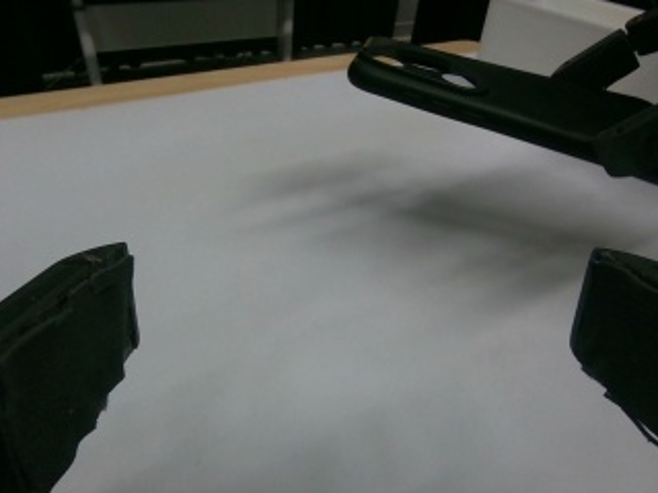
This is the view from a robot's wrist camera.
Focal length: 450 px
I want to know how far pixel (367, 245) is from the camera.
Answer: 10.8 inches.
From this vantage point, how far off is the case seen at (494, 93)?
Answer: 8.7 inches.
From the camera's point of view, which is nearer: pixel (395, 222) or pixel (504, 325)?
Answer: Pixel (504, 325).
